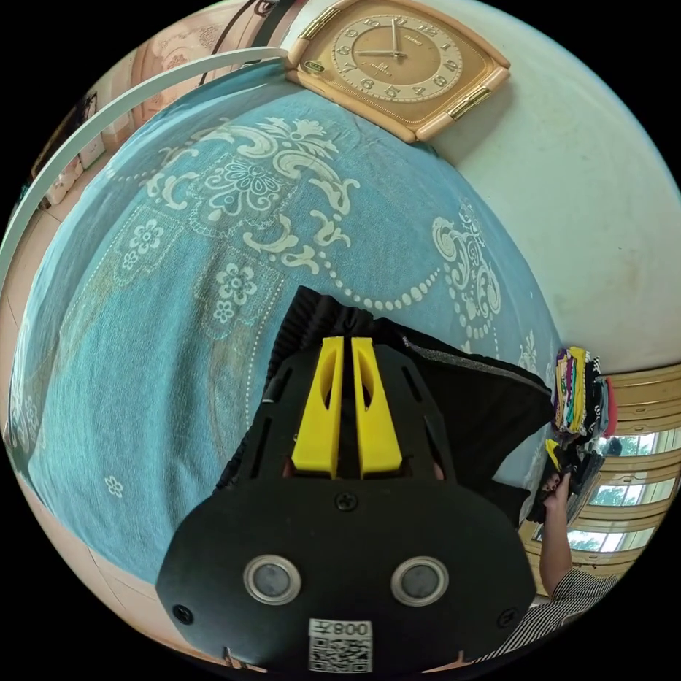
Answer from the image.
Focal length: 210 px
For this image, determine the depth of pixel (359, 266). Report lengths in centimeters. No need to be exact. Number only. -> 24
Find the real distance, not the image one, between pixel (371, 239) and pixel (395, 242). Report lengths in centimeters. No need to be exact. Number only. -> 4
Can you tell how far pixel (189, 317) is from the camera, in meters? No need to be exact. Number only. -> 0.16
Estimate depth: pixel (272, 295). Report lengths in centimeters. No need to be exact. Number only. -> 19
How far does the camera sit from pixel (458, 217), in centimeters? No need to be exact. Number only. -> 37
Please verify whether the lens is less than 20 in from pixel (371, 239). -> yes
